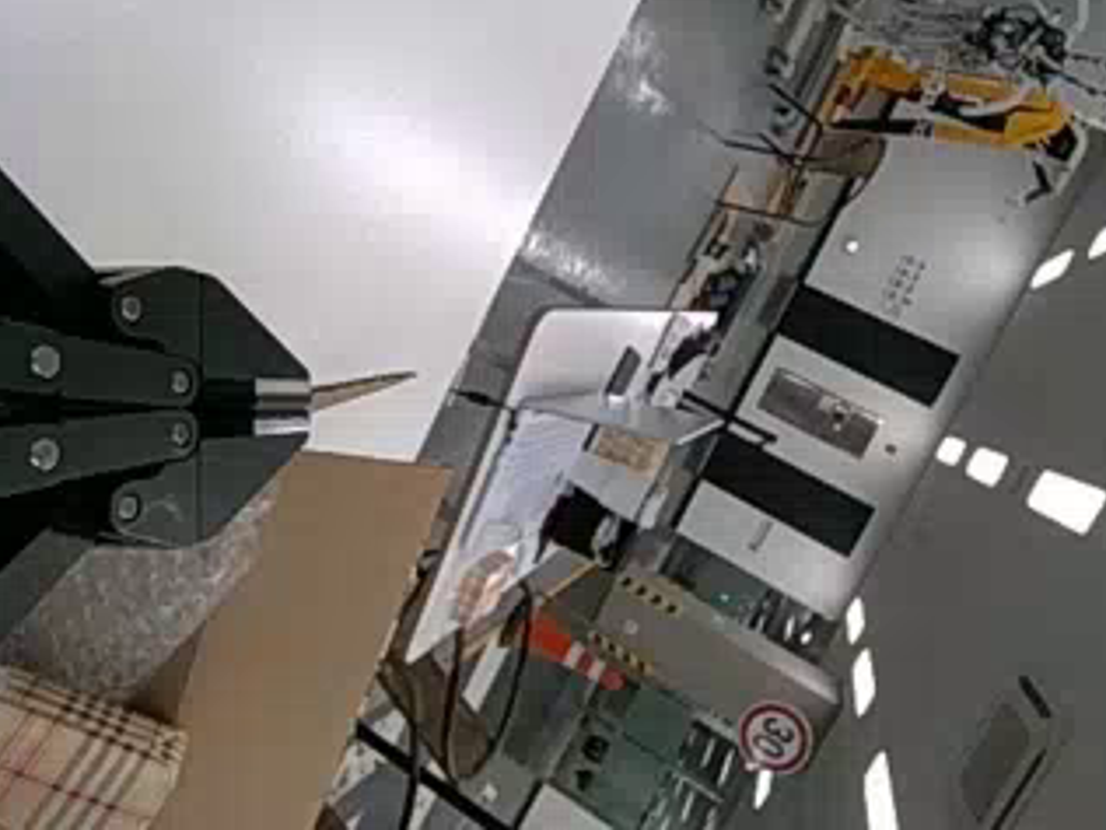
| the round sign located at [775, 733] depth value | 185.4 in. |
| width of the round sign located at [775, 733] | 17.0 in. |
